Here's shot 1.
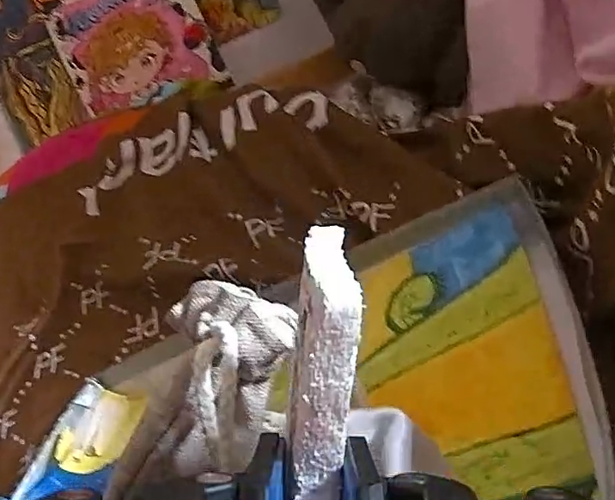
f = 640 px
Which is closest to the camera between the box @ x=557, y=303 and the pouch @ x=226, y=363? pouch
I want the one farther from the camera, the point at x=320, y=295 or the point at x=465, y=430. point at x=465, y=430
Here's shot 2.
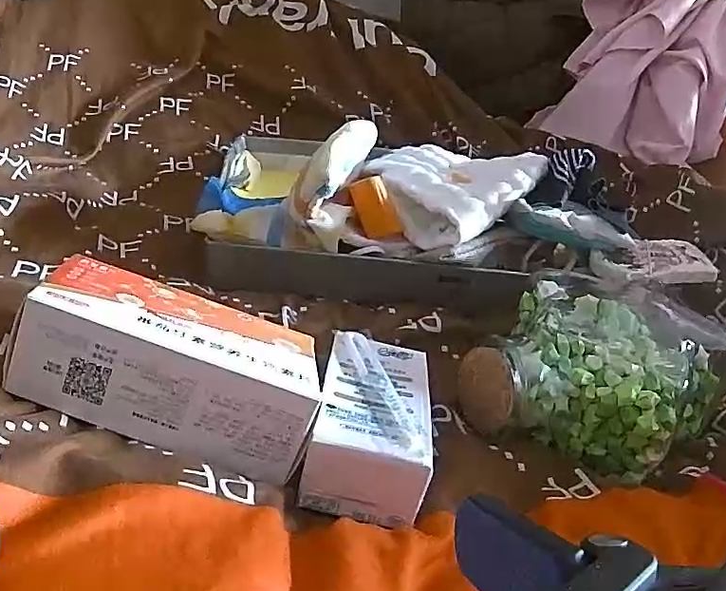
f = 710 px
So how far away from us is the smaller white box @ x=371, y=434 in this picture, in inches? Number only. 11.8
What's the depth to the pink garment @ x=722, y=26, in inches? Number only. 27.6
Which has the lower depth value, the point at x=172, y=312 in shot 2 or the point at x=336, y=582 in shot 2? point at x=336, y=582 in shot 2
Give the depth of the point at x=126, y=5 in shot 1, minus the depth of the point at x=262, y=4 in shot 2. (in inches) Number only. 8.3
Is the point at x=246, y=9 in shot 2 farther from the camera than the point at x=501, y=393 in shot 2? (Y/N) Y
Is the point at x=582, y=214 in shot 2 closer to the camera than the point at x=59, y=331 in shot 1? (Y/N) Y
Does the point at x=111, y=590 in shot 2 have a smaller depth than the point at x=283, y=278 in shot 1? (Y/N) Y
